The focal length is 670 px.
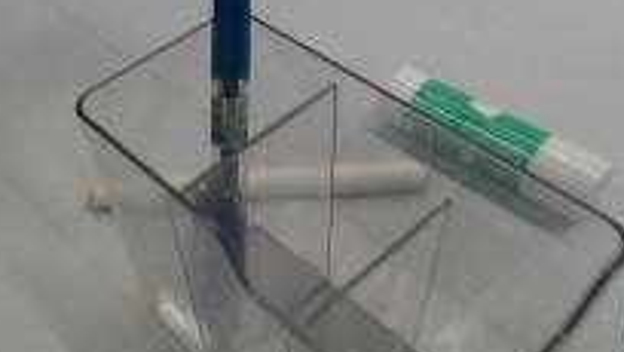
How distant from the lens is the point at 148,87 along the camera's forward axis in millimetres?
189

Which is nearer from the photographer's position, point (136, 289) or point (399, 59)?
point (136, 289)

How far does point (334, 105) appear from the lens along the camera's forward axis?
0.609ft

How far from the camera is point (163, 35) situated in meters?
0.37

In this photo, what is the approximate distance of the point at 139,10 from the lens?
38.8 cm

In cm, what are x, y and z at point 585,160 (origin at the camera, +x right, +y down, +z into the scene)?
(10.1, -0.5, 26.4)

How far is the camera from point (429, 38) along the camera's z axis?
362 millimetres

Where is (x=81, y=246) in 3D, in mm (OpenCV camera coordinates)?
(-97, 29, 268)

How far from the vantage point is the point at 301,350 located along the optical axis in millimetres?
145

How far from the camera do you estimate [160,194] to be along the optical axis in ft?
0.52

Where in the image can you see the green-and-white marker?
[500, 136]

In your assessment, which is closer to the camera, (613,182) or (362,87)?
(362,87)

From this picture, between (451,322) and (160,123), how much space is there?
0.12 metres

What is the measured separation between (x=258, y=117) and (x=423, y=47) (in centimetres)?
17.3

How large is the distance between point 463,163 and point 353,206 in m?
0.05

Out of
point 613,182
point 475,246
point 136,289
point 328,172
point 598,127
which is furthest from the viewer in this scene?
point 598,127

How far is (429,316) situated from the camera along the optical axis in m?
0.24

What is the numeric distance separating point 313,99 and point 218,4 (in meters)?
0.04
